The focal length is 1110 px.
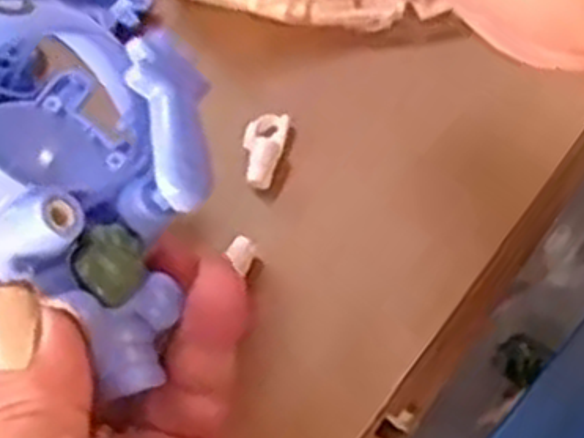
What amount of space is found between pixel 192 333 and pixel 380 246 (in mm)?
85

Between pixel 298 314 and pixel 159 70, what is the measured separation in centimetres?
9.0

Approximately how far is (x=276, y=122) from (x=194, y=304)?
0.098 metres

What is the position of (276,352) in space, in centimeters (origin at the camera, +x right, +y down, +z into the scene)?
(-0.4, 3.6, 30.0)

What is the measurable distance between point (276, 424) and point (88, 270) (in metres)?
0.079

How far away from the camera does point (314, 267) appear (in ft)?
1.022

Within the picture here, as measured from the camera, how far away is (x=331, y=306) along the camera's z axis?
30.6 centimetres

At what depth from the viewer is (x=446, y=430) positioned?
380 millimetres

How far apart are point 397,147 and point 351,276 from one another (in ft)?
0.140

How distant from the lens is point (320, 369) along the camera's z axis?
0.298 m

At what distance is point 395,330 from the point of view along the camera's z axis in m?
0.302

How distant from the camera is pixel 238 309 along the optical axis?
245mm

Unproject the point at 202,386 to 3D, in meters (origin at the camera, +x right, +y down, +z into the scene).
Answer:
(-0.020, 0.038, 0.252)

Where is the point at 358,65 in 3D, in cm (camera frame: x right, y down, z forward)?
(2.0, -4.6, 33.6)

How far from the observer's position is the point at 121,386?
236 millimetres

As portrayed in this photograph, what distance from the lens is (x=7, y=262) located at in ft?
0.761

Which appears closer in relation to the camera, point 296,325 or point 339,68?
point 296,325

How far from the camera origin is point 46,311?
21.9 cm

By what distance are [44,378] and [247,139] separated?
127mm
